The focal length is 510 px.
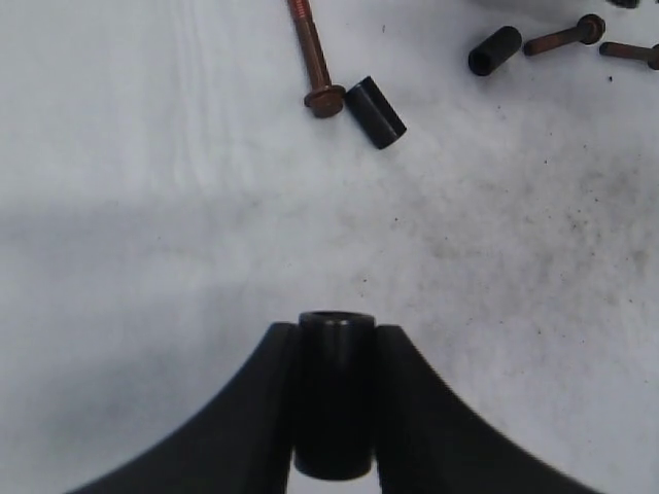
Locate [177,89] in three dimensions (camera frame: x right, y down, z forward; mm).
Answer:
(-65, -58, 218)

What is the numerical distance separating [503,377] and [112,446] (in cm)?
19.9

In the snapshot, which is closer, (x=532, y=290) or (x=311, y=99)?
(x=311, y=99)

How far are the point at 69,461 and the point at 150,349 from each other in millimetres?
44

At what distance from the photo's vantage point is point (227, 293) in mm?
214

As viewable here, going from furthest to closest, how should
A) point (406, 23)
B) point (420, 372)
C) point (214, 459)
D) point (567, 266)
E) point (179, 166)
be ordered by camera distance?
point (567, 266)
point (406, 23)
point (179, 166)
point (420, 372)
point (214, 459)

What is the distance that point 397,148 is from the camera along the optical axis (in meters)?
0.272

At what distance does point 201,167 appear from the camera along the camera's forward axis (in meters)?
0.217

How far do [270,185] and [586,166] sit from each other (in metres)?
0.235

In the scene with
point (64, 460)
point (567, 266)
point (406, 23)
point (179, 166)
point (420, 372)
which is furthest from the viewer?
point (567, 266)

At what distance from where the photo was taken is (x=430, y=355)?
26.0 centimetres

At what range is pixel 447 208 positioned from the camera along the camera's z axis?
282mm

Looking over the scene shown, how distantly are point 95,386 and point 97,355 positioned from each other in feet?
0.035

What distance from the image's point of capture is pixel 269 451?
0.070 m

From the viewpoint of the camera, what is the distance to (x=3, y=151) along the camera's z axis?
0.183 m

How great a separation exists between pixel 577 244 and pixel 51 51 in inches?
12.17

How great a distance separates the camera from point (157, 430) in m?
0.192

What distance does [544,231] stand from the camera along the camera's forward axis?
31.8cm

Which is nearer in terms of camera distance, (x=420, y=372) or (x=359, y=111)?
(x=420, y=372)

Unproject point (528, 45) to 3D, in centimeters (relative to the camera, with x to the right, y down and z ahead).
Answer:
(12.9, -11.7, 33.4)

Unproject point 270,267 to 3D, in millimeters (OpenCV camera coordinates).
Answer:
(-27, 19, 225)

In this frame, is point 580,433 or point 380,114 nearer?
point 380,114

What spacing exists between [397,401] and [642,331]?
334mm
